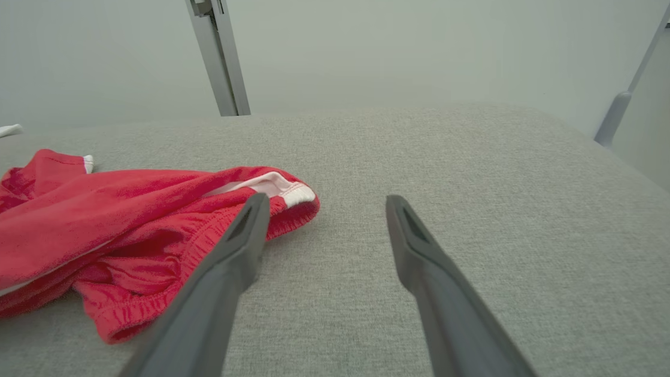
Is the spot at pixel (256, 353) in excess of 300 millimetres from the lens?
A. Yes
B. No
B
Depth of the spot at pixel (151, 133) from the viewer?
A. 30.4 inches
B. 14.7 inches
B
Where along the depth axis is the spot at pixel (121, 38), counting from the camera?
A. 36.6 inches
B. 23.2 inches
B
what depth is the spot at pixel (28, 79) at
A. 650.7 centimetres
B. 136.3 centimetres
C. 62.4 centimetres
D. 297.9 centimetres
C
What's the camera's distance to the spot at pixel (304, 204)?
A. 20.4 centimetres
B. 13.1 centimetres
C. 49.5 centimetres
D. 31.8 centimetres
A
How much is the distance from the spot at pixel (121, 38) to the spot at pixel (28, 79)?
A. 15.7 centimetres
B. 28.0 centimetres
B
